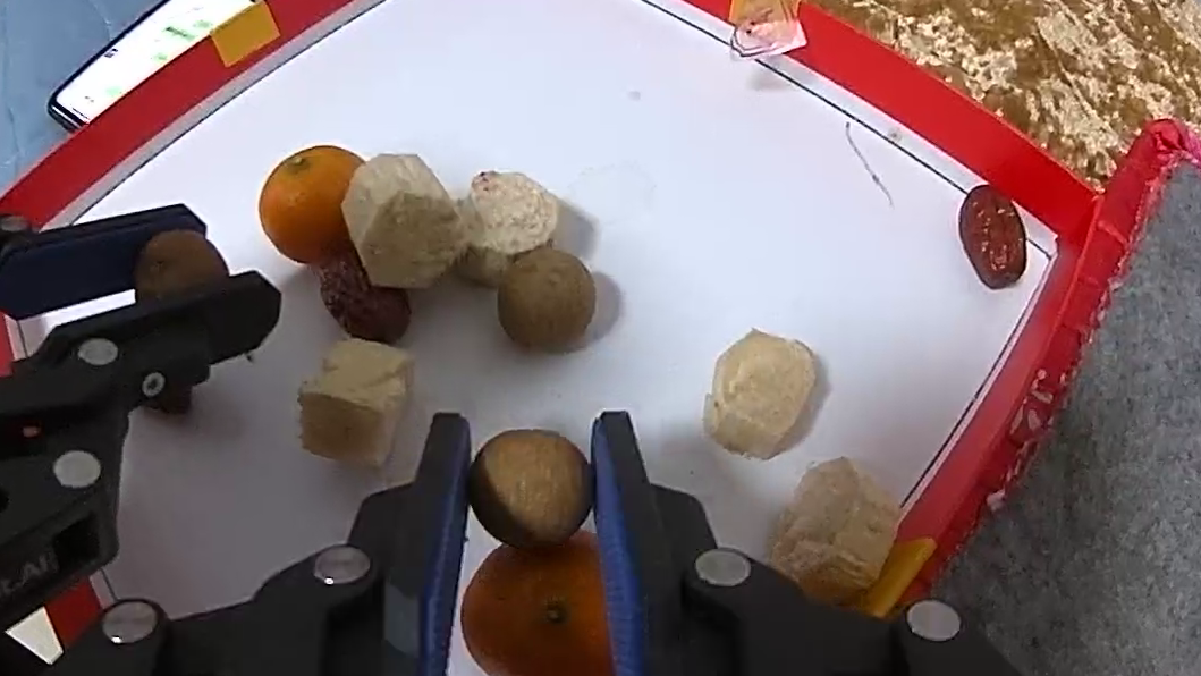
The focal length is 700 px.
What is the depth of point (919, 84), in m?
0.159
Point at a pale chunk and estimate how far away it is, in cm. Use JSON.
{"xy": [353, 403], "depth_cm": 12.8}
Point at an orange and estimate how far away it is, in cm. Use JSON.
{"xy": [535, 617], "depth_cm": 9.9}
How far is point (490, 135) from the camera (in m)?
0.191
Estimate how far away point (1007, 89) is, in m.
0.166
